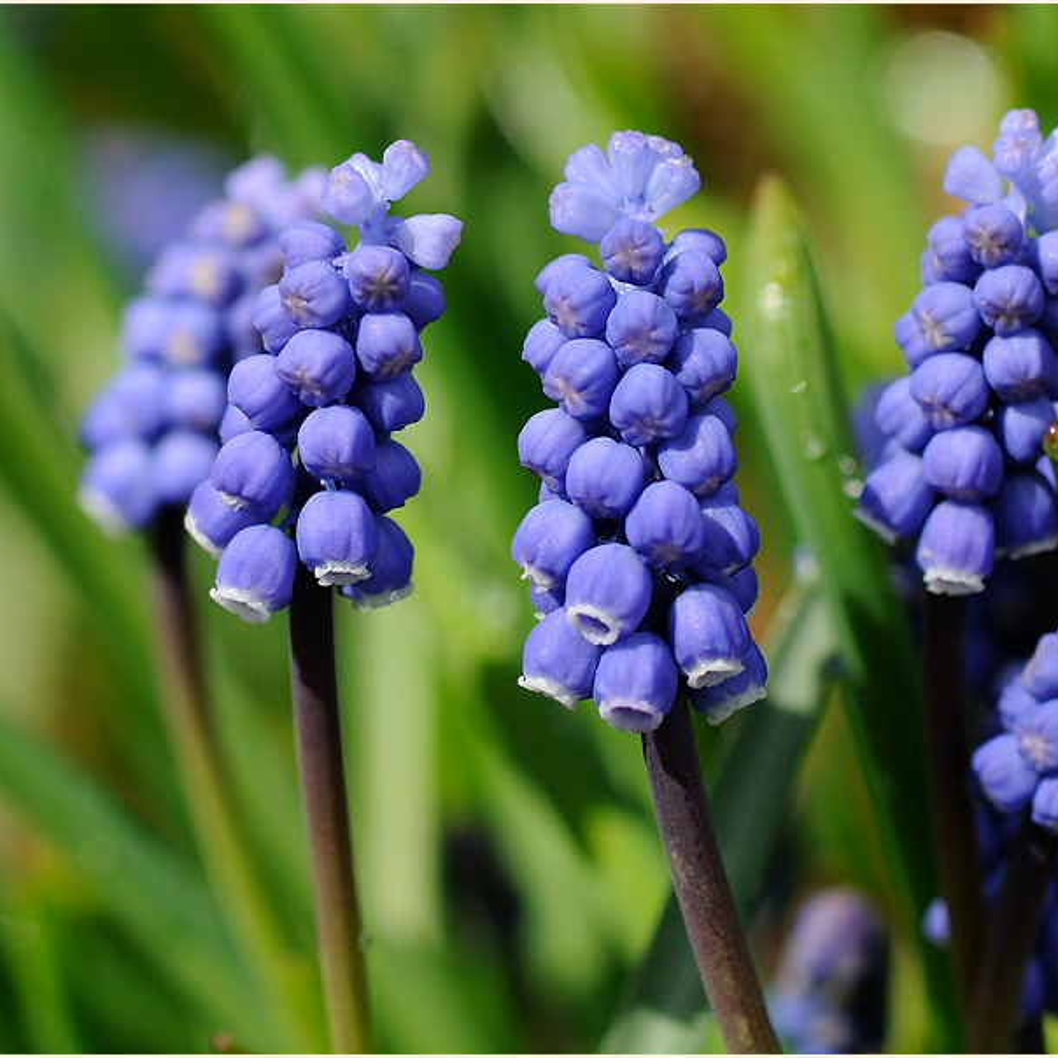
how far between the green flower stem at <953, 787> and the clustered blue florets at <636, 458>
[A] 46 millimeters [B] 80 millimeters [C] 137 millimeters
A
the depth at the clustered blue florets at <636, 458>?
[A] 156 millimeters [B] 284 millimeters
A
Tell me the distance from the viewpoint to the green flower stem at <953, 787>.
[A] 443 millimeters [B] 285 millimeters [C] 117 millimeters [D] 183 millimeters
D
Distance from camera to pixel <1027, 785>: does it exceed 73 millimeters?
[A] Yes [B] No
A
farther from camera: pixel <295, 403> or pixel <126, 606>?
[A] pixel <126, 606> [B] pixel <295, 403>
A
At what distance from the camera does pixel <253, 501> appear?
[A] 163 millimeters [B] 78 millimeters
A
How far is pixel <253, 501> located from pixel <1027, 785>?
[A] 134 millimeters [B] 65 millimeters
B
For the log: distance between pixel <126, 606> and pixel <295, 403>?
[A] 113 millimeters [B] 195 millimeters
A
